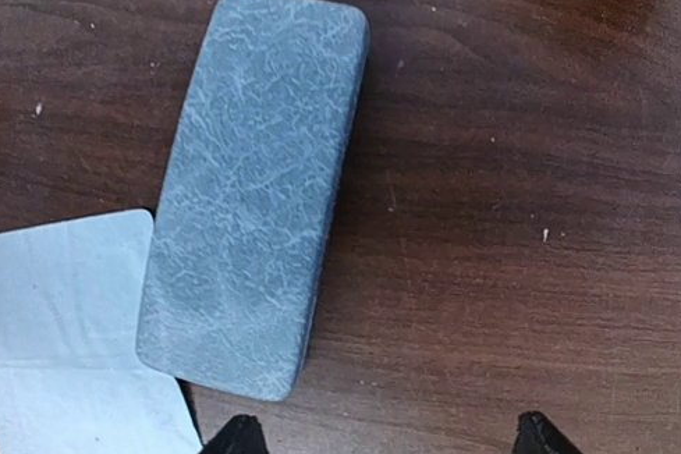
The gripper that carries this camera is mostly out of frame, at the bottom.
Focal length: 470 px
In the photo, the grey-blue case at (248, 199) is found to the left of the gripper.
Judging by the wrist camera, the tool tip reaches alignment with the grey-blue case by moving up.
